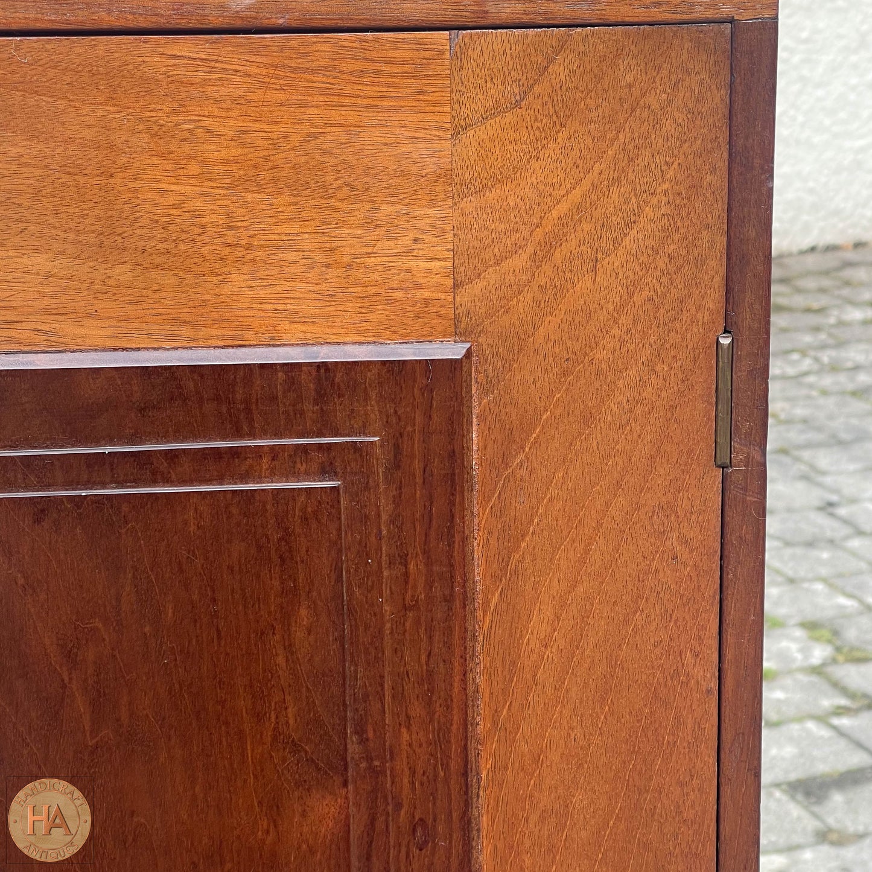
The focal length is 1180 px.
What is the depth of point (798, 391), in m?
3.746
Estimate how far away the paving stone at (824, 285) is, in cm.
455.5
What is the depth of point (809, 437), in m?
3.461
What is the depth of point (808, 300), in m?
4.434
